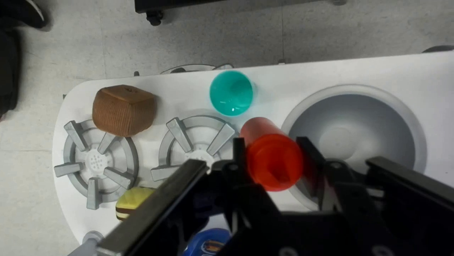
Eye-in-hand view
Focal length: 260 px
Edge to edge, the round teal plastic cup spans five centimetres.
